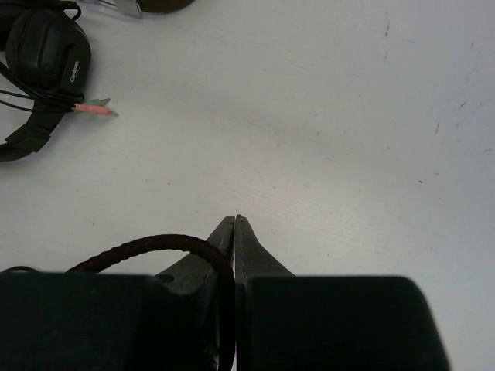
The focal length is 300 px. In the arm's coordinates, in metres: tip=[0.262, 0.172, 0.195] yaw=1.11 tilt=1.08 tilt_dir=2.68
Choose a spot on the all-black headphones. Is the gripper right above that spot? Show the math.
All-black headphones: pixel (45, 45)
Going straight down, the gripper lands at: (240, 236)
Offset right in the picture ≈ -0.183 m
Offset up in the picture ≈ 0.169 m
Picture right, in the arm's axes = (cos(yaw), sin(yaw)) = (cos(1.11), sin(1.11)) = (0.445, 0.896)
Picture up, in the arm's axes = (-sin(yaw), cos(yaw)) = (-0.896, 0.445)
Move = offset right × picture right + offset up × picture up = -0.183 × (0.445, 0.896) + 0.169 × (-0.896, 0.445) = (-0.233, -0.089) m
Goal = tip + move = (0.262, 0.172) + (-0.233, -0.089) = (0.029, 0.083) m
Distance to move = √((-0.233)² + (-0.089)²) = 0.249 m
Lined up (within 0.02 m)? 0.249 ≥ 0.02, so no
